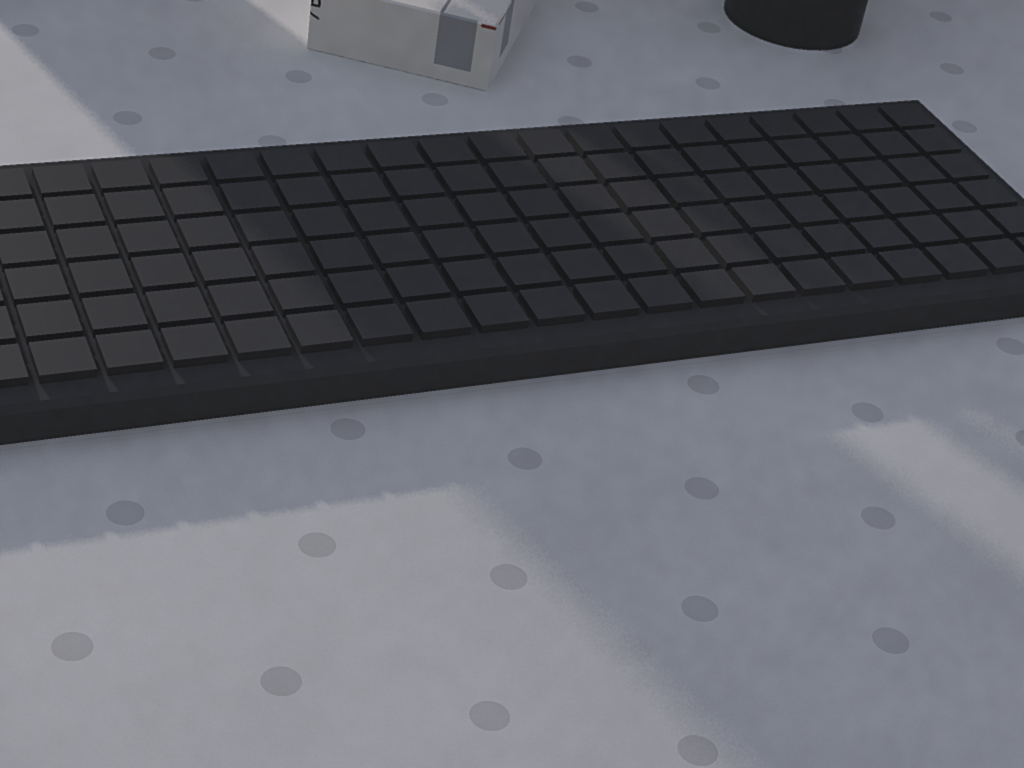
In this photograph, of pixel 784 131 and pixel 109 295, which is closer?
pixel 109 295

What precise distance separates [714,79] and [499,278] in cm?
21.3

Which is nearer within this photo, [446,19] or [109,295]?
[109,295]

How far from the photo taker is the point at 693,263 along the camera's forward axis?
0.64m

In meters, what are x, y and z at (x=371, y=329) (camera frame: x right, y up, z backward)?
(-0.042, 0.016, -0.580)

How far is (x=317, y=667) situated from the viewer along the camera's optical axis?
487 mm

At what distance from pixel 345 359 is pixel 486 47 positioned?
0.687 ft

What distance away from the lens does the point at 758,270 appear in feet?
2.09

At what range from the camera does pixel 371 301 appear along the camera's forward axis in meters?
0.59

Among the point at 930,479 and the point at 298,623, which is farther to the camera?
the point at 930,479

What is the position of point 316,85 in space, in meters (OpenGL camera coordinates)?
(-0.074, 0.113, -0.733)

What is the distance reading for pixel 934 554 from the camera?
1.833 feet

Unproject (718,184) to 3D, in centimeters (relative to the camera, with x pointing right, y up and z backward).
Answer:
(7.3, 7.0, -68.1)

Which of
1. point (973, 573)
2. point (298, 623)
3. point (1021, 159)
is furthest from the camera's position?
point (1021, 159)

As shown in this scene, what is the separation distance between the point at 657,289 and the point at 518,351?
0.06 m

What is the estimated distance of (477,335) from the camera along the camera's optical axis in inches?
23.24

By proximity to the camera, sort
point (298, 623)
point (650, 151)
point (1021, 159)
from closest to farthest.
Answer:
1. point (298, 623)
2. point (650, 151)
3. point (1021, 159)

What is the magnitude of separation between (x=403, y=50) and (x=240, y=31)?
6.7cm

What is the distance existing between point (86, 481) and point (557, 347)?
150 millimetres

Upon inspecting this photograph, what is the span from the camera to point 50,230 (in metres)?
0.60

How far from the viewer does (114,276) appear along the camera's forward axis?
58.3 cm

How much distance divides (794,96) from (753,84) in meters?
0.02

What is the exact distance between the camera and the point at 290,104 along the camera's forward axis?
719 millimetres
